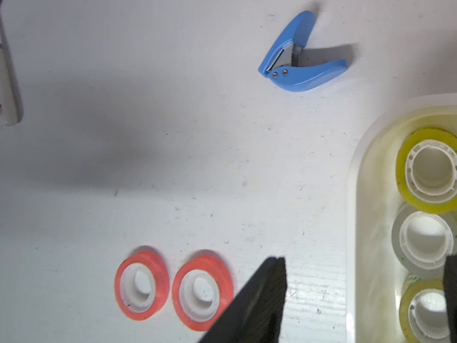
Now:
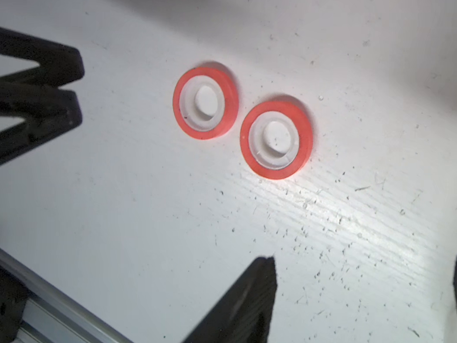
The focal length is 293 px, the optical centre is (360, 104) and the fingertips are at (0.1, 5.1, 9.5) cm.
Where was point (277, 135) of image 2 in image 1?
[203, 287]
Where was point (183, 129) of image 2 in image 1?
[128, 316]
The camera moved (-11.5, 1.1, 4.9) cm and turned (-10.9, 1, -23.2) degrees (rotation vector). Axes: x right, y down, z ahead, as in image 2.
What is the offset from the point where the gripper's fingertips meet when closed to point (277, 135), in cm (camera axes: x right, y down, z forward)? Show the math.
Same point in image 1: (203, 287)
Lens distortion: small
Corrected for the turn = (203, 287) rotated by (10.9, -1, 23.2) degrees = (163, 150)
Shift in x = 163 - 277 = -114 px
Pixels from centre = 163 - 360 = -197 px
Depth = (focal length * move right - pixels from centre * move ahead) / shift = (293 * (-11.5) - (-197) * 4.9) / (-114) = (-3369.5 - (-965.3)) / (-114) = -2404.2 / (-114) = 21.1 cm
Right of the camera = (x - centre x) * depth / focal length = (277 - 360) * 21.1 / 293 = -6.0 cm
Down from the camera = (y - centre y) * depth / focal length = (135 - 104) * 21.1 / 293 = 2.2 cm
Offset = (right, down, depth) - fingertips = (-6.0, 2.2, 21.1) - (0.1, 5.1, 9.5) = (-6.1, -2.9, 11.6) cm
Is that point where the fingertips would close? no
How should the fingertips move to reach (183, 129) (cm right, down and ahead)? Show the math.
Same point in image 1: (128, 316)
Lens distortion: small
Corrected for the turn = (128, 316) rotated by (10.9, -1, 23.2) degrees = (88, 147)
Shift in x = 88 - 183 = -95 px
Pixels from centre = 88 - 360 = -272 px
Depth = (focal length * move right - pixels from centre * move ahead) / shift = (293 * (-11.5) - (-272) * 4.9) / (-95) = (-3369.5 - (-1332.8)) / (-95) = -2036.7 / (-95) = 21.4 cm
Right of the camera = (x - centre x) * depth / focal length = (183 - 360) * 21.4 / 293 = -12.9 cm
Down from the camera = (y - centre y) * depth / focal length = (129 - 104) * 21.4 / 293 = 1.8 cm
Offset = (right, down, depth) - fingertips = (-12.9, 1.8, 21.4) - (0.1, 5.1, 9.5) = (-13.0, -3.3, 11.9) cm
Is that point where the fingertips would close? no
